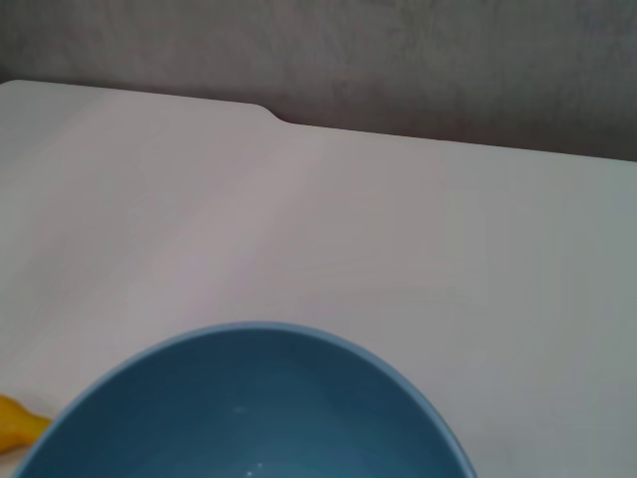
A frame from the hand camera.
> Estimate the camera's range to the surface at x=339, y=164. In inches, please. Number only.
20.7
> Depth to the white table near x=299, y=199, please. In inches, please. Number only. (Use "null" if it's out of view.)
19.6
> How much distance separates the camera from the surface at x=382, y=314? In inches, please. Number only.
15.2
